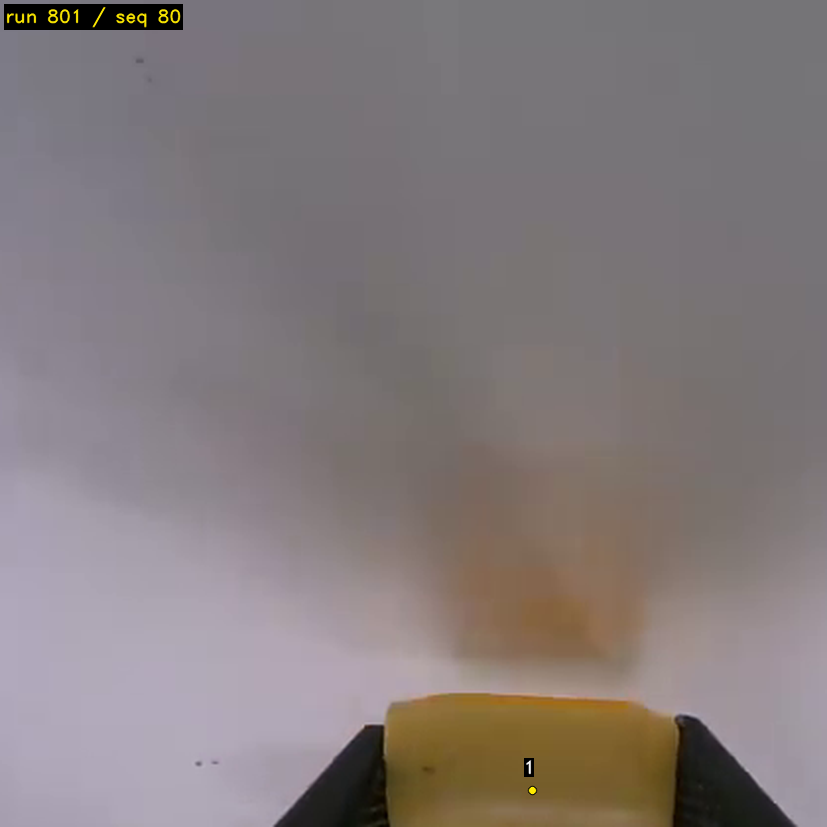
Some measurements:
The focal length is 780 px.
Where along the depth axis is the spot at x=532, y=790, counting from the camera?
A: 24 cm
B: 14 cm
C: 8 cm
C
